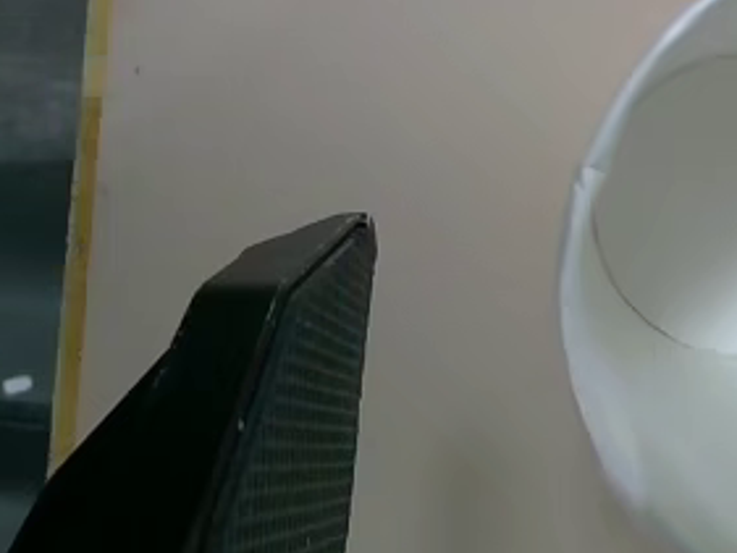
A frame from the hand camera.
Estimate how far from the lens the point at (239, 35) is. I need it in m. Around 0.188 metres.
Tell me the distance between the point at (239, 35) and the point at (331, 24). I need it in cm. Best guess: 1.6 centimetres.
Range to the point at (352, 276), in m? Somewhere near 0.096 metres.
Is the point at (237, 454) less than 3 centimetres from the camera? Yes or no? no
